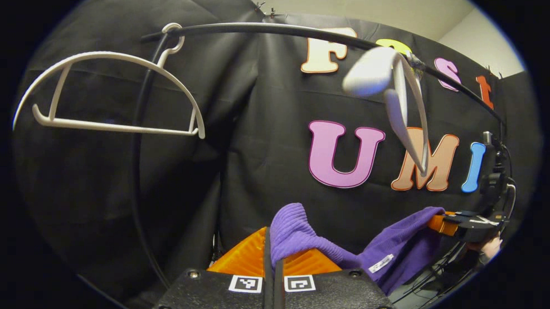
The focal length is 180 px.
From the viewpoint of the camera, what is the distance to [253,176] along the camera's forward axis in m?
0.73

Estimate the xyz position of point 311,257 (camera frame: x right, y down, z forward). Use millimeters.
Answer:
(23, 75, 94)

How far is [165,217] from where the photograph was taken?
45.9 cm

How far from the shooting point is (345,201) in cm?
67.1

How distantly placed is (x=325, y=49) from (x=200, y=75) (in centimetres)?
57.2

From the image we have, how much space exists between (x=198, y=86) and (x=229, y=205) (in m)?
0.56

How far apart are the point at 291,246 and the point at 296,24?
42.73 inches

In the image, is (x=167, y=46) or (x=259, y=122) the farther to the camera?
(x=259, y=122)

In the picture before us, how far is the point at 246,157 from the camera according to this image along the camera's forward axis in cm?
72.9

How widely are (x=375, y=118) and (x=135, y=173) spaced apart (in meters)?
0.76

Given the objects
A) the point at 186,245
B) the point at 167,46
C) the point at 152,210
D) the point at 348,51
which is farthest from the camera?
the point at 348,51

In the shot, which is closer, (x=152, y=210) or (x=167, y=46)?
(x=167, y=46)

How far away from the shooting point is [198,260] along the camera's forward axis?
22.39 inches

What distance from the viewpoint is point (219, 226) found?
73.7cm

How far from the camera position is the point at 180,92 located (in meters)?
0.43

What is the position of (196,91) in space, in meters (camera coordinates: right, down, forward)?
(-0.242, -0.220, 0.480)

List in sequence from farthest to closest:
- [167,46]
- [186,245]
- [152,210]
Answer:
[186,245], [152,210], [167,46]

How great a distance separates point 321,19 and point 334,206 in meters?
1.09

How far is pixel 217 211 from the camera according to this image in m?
0.69

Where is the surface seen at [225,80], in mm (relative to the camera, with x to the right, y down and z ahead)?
(-182, -310, 589)

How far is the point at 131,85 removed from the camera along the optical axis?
0.28 meters

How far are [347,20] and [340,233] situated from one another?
1.23 metres

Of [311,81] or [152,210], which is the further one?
[311,81]
